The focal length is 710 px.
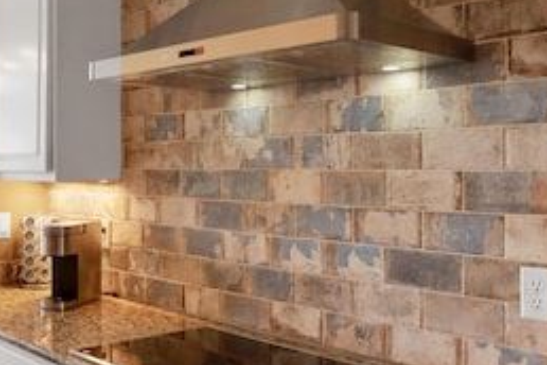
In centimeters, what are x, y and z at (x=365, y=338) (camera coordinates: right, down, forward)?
(24, 43, 209)

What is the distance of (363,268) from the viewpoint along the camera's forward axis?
2.09 metres

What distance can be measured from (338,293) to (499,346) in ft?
1.51

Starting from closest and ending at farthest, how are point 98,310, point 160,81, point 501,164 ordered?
point 501,164 → point 160,81 → point 98,310

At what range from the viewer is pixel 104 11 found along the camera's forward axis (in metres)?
2.80

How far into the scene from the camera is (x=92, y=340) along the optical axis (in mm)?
2143

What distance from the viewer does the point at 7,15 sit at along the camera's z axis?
2.83m

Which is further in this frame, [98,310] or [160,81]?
[98,310]

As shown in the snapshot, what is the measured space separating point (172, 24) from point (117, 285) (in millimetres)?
1295

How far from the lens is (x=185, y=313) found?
8.51ft

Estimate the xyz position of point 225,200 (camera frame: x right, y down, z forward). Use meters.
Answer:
(-0.17, 0.06, 2.46)

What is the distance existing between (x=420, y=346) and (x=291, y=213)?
54cm

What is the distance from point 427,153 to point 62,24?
1.48 m

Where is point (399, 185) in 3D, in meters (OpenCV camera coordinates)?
(0.32, 0.01, 2.01)

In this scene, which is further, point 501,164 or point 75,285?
point 75,285

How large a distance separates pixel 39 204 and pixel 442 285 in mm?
1905

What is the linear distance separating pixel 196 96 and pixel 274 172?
0.46 metres

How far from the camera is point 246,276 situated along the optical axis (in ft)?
7.84

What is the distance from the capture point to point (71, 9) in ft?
8.78

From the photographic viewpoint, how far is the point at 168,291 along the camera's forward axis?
267 centimetres

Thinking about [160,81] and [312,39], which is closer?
[312,39]

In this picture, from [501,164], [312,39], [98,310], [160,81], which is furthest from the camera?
[98,310]

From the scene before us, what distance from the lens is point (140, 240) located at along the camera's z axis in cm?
278
